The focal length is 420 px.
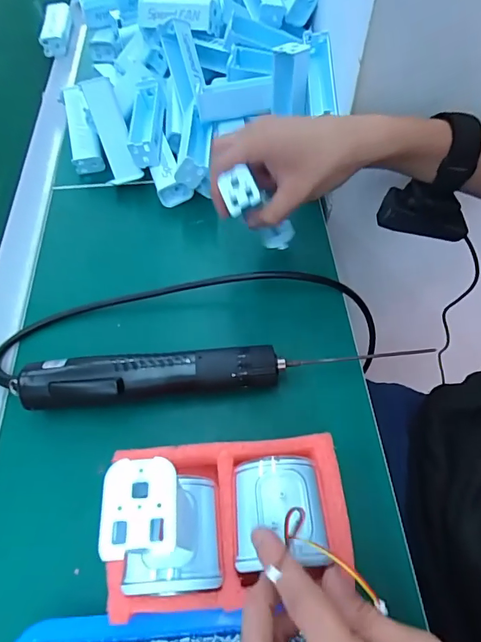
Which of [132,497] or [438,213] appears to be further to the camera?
[438,213]

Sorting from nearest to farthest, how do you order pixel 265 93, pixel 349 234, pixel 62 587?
pixel 62 587
pixel 265 93
pixel 349 234

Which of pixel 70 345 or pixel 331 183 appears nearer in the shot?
pixel 331 183

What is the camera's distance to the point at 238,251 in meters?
0.440

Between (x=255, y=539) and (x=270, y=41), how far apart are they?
0.481 m

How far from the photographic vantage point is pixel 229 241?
440mm

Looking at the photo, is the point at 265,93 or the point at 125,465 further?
the point at 265,93

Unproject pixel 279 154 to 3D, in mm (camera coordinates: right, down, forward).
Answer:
(28, -119, 298)

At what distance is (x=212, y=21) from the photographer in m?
0.474

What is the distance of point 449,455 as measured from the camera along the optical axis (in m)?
0.360

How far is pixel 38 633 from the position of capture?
24.1 centimetres

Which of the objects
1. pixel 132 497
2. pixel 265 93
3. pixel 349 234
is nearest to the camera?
pixel 132 497

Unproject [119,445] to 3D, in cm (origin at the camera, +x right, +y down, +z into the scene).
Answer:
(-9.3, 9.6, 32.3)

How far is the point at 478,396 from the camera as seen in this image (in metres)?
0.393

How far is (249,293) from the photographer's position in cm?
39.0

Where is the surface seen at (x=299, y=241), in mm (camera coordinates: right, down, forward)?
(61, -81, 428)

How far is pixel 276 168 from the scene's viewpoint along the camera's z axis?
0.992ft

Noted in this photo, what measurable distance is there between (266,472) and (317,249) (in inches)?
10.15

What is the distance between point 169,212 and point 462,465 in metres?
0.372

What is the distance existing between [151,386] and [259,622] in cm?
17.2

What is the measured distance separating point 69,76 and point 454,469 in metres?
0.768

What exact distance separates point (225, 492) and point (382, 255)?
0.389 metres

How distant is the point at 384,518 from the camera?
28.4 centimetres
